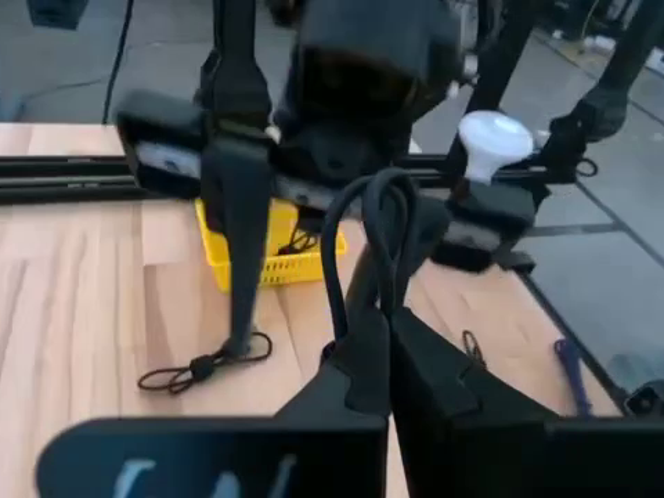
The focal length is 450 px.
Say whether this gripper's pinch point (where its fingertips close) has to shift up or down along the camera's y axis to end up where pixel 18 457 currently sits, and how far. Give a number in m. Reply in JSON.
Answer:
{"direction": "down", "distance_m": 0.140}

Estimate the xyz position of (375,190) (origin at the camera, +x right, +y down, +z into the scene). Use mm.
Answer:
(11, -15, 112)

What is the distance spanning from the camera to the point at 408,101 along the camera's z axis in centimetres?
17.1

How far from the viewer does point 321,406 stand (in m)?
0.061

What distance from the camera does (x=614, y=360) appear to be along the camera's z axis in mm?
529

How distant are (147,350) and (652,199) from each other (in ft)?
10.357

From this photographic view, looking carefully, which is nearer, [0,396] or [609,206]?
[0,396]

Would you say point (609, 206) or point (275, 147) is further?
point (609, 206)

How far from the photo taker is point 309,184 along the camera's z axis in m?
0.202

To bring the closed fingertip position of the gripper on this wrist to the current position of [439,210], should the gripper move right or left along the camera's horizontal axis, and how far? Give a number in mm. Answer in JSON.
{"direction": "right", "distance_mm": 30}

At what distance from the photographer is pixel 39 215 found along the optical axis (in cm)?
53.5

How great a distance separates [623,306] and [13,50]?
3.357 meters

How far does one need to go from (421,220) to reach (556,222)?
95.24 inches

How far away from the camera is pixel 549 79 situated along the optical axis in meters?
3.959

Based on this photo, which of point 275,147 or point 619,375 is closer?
point 275,147

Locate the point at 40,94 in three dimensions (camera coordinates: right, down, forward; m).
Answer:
(-1.427, -0.757, 2.238)

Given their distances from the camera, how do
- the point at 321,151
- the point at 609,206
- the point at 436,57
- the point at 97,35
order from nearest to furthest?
the point at 436,57 < the point at 321,151 < the point at 609,206 < the point at 97,35

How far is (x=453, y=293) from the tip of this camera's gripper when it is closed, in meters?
0.478

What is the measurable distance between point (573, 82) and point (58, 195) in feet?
15.009

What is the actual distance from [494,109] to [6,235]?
63.8 centimetres

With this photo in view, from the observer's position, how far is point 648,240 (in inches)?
92.24

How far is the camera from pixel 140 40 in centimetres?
295.0

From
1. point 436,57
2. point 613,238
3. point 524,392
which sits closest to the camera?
point 436,57

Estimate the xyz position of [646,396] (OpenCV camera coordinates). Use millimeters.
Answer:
(328, 154, 449)

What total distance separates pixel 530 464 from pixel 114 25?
3.622m

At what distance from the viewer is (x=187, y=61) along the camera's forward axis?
285.0cm

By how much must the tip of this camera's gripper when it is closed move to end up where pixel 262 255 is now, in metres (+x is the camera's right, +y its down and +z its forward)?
(-0.042, -0.018, 0.071)
